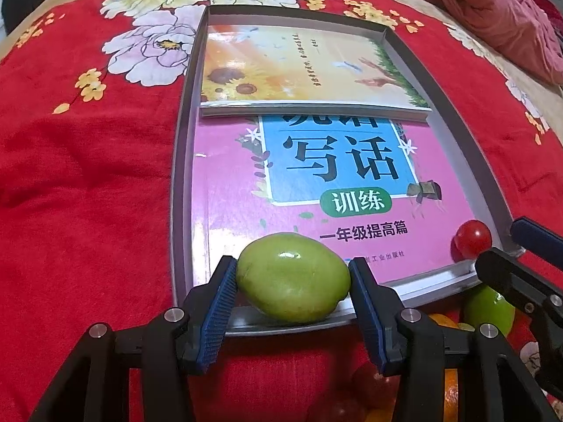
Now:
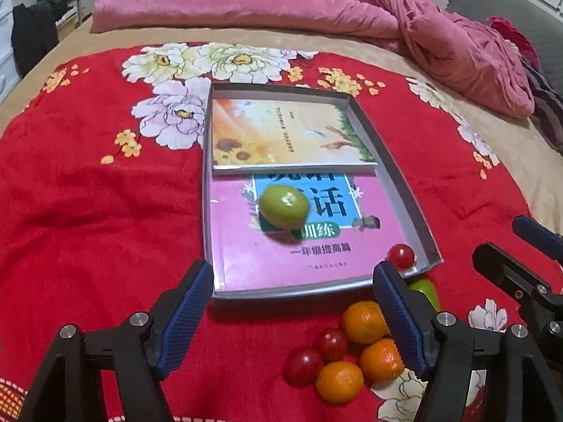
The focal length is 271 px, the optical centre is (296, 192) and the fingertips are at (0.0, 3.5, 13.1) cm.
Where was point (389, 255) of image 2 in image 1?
[458, 237]
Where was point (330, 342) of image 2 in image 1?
[376, 381]
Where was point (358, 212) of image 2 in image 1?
[412, 174]
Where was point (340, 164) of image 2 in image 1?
[385, 105]
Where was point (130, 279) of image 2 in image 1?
[71, 281]
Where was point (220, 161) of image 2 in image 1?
[211, 96]
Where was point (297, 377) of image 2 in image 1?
out of view
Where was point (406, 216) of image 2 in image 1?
[473, 182]
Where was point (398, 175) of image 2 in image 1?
[461, 127]
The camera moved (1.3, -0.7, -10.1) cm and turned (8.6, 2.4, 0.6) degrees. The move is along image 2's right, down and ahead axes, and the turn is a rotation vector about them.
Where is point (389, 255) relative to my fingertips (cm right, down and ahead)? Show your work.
Match in image 1: (458, 237)
Lens distortion: too large to triangulate
Estimated depth ≈ 25.7 cm
Right of the camera ≈ 9.4 cm
Down from the camera ≈ 6.3 cm
Offset = (right, down, depth) − fingertips = (9.4, 6.3, 25.7) − (0.0, 3.5, 13.1) = (9.4, 2.8, 12.6) cm
Between the fingers? no
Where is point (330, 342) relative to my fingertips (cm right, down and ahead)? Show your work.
Match in image 1: (376, 381)
Lens distortion: too large to triangulate
Estimated depth ≈ 19.4 cm
Right of the camera ≈ 2.8 cm
Down from the camera ≈ 12.1 cm
Offset = (right, down, depth) − fingertips = (2.8, 12.1, 19.4) − (0.0, 3.5, 13.1) = (2.8, 8.6, 6.3) cm
Between the fingers? no
